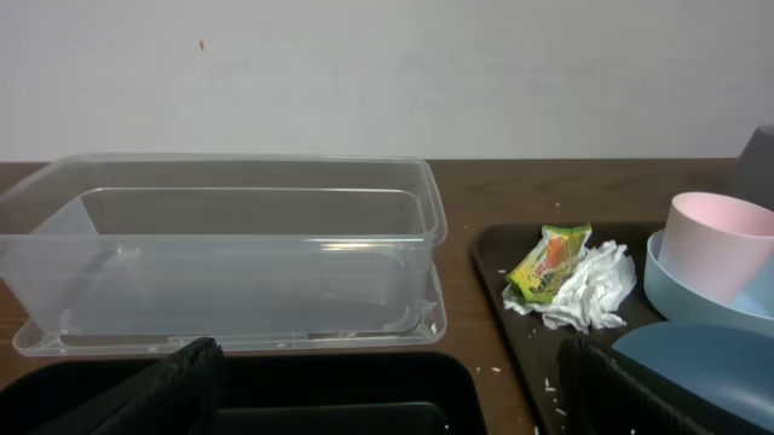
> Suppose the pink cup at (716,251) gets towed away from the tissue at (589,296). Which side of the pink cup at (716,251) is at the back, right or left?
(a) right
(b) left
(b) left
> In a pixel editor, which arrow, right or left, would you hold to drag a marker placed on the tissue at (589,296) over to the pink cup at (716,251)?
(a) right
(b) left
(a) right
